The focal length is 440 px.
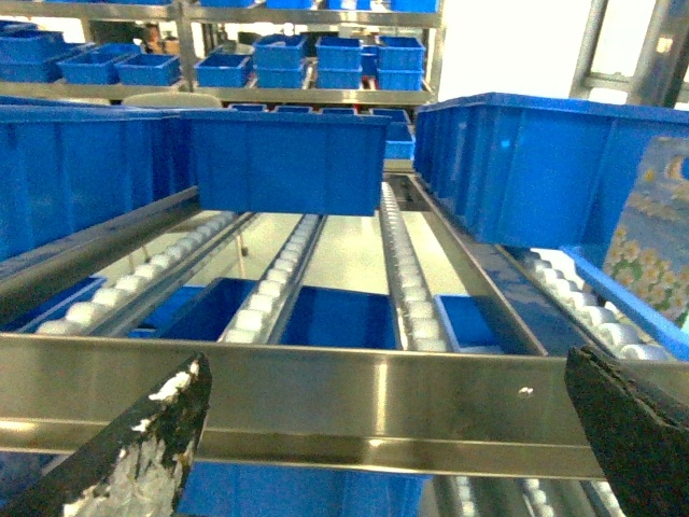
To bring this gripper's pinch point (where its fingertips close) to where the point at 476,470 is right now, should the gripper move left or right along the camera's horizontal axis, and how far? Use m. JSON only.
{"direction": "right", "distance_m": 0.070}

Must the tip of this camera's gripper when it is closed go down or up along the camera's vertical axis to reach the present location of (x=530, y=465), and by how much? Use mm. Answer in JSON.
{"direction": "down", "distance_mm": 105}

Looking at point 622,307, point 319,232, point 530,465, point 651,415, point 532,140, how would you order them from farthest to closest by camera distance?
point 319,232 → point 532,140 → point 622,307 → point 530,465 → point 651,415

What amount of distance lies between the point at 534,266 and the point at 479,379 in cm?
27.0

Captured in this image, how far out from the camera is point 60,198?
501mm

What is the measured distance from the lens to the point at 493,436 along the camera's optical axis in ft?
0.935

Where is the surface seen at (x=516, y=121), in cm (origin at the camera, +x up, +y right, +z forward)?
(16.2, 17.5, 47.2)

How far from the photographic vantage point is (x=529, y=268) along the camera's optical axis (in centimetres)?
50.9

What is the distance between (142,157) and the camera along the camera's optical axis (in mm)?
677

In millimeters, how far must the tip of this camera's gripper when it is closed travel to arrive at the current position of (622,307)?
347

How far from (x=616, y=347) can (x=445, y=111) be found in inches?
20.87

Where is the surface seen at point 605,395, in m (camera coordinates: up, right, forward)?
(-0.026, 0.051, 0.087)

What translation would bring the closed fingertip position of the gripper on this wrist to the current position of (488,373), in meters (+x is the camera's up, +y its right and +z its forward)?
(-0.045, 0.077, 0.181)

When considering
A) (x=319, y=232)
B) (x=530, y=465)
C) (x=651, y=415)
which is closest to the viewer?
(x=651, y=415)

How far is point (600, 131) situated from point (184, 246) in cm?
52.6

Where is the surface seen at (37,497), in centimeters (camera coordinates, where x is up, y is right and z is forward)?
(-3.2, -4.5, 6.1)

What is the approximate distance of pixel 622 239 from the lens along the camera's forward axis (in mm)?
424

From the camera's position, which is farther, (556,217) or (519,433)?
(556,217)

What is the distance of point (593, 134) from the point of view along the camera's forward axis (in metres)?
0.474

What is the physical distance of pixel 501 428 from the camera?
0.934 ft

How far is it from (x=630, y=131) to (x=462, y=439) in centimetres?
39.7

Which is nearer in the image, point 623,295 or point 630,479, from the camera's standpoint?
point 630,479

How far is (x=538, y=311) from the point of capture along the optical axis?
1.182ft

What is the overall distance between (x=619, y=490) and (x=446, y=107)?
743mm

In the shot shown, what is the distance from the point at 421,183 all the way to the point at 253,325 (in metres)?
0.690

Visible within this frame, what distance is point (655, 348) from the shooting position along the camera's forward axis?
0.322 meters
